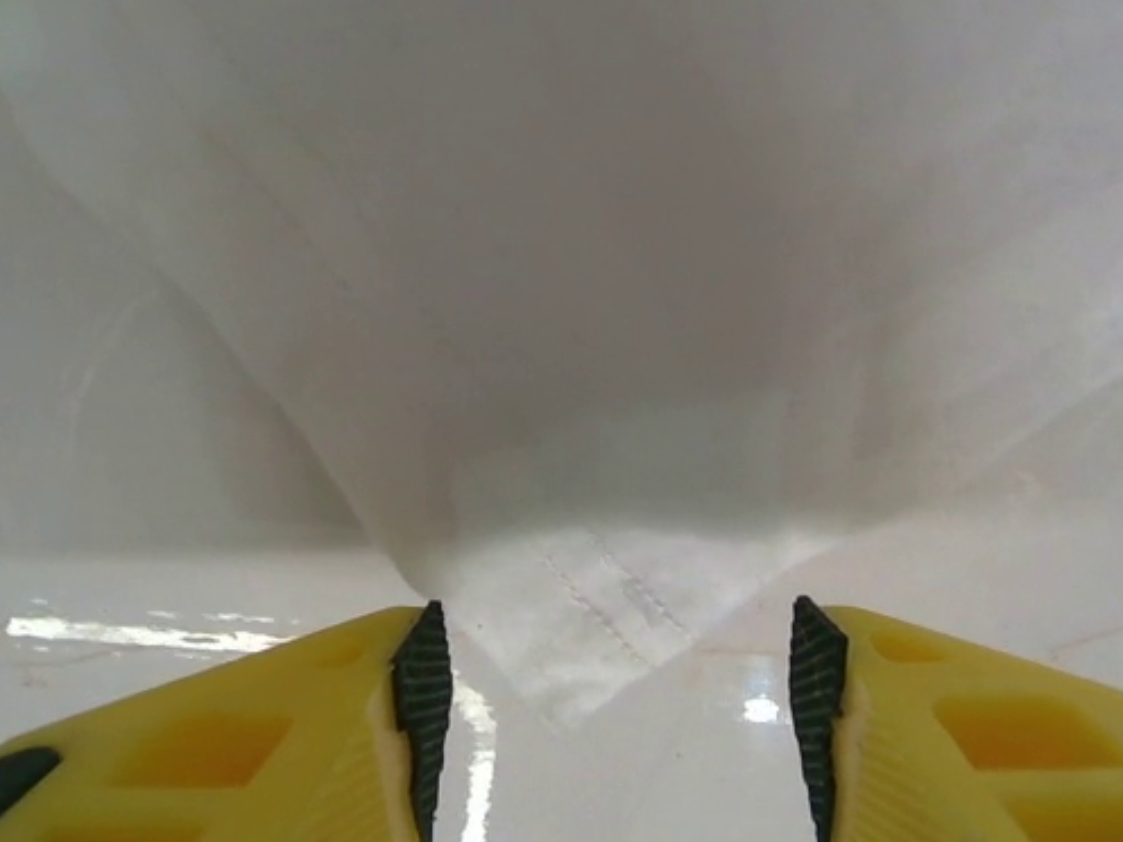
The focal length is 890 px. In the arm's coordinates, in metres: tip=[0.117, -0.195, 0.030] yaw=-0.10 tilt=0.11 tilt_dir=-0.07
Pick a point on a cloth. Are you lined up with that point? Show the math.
Cloth: at (623, 225)
Where the gripper would land: (599, 543)
Offset right in the picture ≈ 0.003 m
Offset up in the picture ≈ 0.041 m
Picture right, in the arm's axes = (cos(yaw), sin(yaw)) = (cos(-0.10), sin(-0.10)) = (0.995, -0.100)
Picture up, in the arm's axes = (-sin(yaw), cos(yaw)) = (0.100, 0.995)
Move = offset right × picture right + offset up × picture up = 0.003 × (0.995, -0.100) + 0.041 × (0.100, 0.995) = (0.007, 0.040) m
New position = tip + move = (0.117, -0.195) + (0.007, 0.040) = (0.124, -0.155) m
Distance to move = √(0.007² + 0.040²) = 0.041 m
Lined up (within 0.02 m)? 0.041 ≥ 0.02, so no
